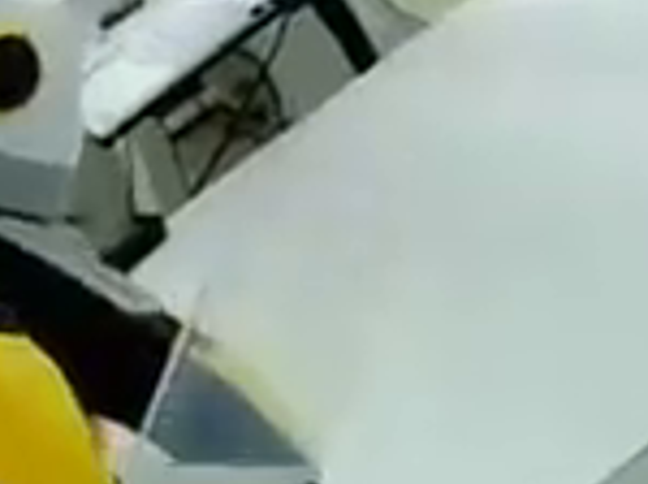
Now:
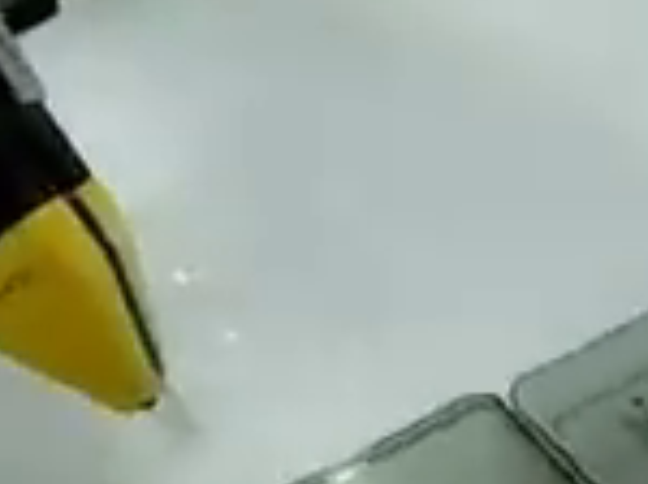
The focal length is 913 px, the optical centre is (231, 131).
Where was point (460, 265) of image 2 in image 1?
[539, 399]
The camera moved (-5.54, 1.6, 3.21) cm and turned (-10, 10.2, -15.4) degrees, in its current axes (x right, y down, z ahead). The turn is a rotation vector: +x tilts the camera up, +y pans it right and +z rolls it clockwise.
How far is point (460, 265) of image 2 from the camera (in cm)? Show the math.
In image 1: (539, 399)
Lens distortion: too large to triangulate
Estimated depth ≈ 36.1 cm
